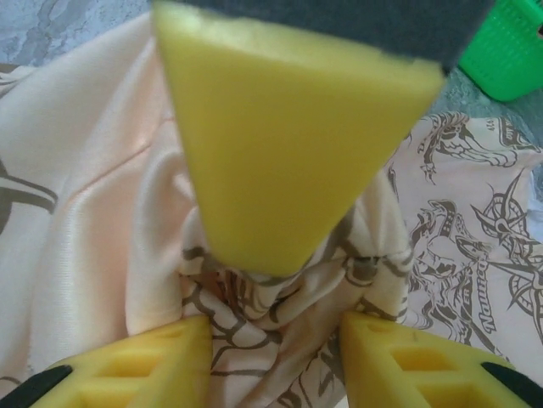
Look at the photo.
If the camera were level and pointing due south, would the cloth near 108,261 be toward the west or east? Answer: east
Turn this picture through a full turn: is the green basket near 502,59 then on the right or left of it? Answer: right
